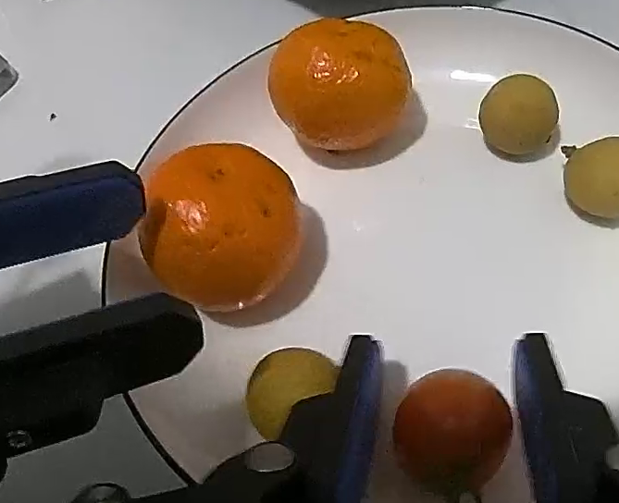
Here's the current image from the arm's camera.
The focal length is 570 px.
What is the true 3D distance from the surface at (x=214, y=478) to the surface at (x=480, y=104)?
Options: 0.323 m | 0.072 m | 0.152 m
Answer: 0.152 m
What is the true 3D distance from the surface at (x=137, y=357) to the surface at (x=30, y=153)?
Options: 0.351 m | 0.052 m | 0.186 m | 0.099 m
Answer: 0.186 m
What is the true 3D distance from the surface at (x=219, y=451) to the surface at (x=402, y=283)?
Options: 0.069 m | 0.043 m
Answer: 0.069 m
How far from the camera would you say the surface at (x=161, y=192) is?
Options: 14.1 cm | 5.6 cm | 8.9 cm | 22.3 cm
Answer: 14.1 cm
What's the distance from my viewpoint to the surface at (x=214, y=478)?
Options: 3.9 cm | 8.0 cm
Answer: 8.0 cm
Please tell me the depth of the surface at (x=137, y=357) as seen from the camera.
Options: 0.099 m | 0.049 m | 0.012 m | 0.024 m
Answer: 0.099 m
